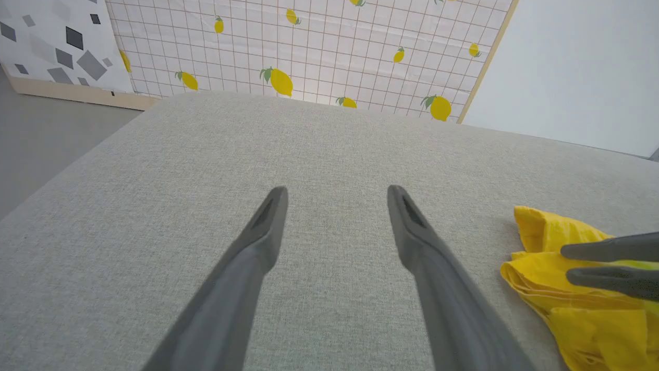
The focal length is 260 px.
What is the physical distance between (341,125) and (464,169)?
17.3 centimetres

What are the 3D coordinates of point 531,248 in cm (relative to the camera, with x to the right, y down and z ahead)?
(17.6, 5.5, 22.0)

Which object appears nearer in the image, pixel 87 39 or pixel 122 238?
pixel 122 238

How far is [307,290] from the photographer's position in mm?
181

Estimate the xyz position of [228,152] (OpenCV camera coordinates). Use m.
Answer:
(-0.115, -0.038, 0.286)

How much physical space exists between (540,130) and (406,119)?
1.10 meters

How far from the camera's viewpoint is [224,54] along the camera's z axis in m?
0.83

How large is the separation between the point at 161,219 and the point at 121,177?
8.3 centimetres

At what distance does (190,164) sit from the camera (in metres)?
0.27

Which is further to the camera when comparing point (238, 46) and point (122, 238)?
point (238, 46)

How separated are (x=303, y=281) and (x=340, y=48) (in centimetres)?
80.9

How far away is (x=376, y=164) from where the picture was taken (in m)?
0.29

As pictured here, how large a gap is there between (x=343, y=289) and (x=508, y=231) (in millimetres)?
171

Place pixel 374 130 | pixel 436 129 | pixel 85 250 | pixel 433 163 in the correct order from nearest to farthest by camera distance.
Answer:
pixel 85 250, pixel 433 163, pixel 374 130, pixel 436 129

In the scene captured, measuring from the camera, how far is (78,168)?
0.25 meters

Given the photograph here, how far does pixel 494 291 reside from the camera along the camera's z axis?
0.19 meters

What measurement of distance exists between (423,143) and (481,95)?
905mm

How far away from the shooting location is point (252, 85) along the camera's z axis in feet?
2.96

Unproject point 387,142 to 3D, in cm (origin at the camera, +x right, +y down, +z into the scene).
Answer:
(7.8, -5.8, 34.0)

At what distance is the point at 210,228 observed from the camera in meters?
0.21

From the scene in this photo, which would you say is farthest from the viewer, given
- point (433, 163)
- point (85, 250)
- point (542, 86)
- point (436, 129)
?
point (542, 86)

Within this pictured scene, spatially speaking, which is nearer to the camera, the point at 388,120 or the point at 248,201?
the point at 248,201

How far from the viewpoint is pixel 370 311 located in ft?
0.58
